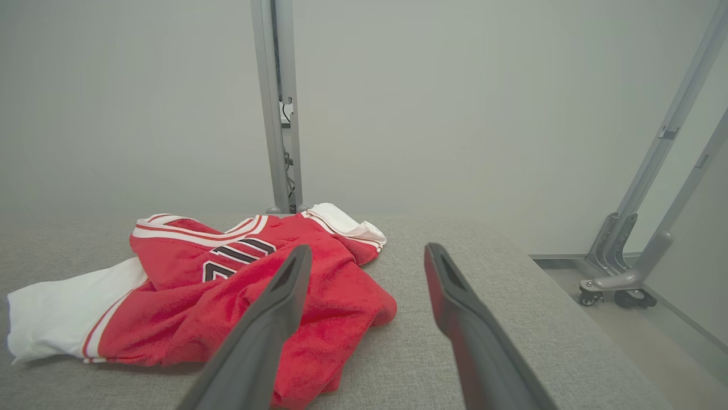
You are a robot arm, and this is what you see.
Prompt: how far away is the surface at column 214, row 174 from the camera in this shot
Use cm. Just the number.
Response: 65.5

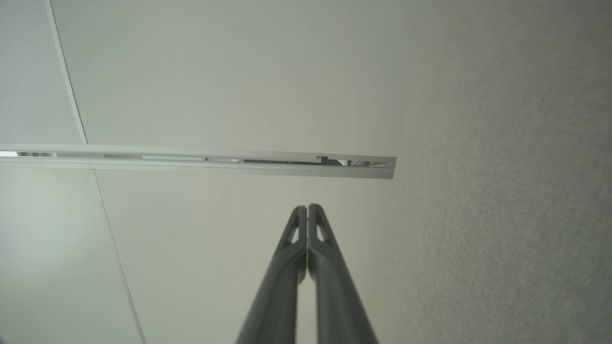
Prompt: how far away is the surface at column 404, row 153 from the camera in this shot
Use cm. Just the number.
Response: 41.8

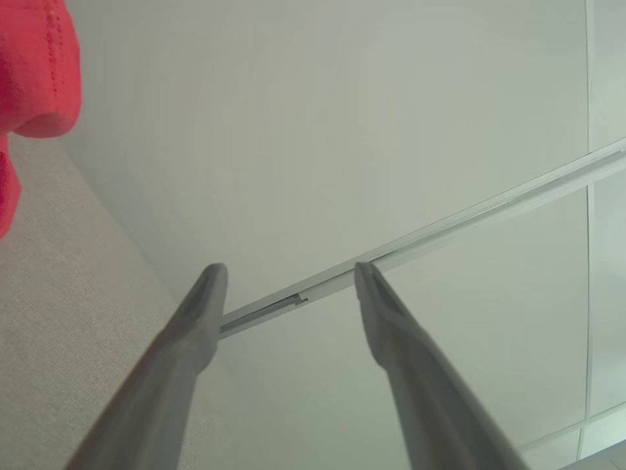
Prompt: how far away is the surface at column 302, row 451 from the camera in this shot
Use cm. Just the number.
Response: 98.9

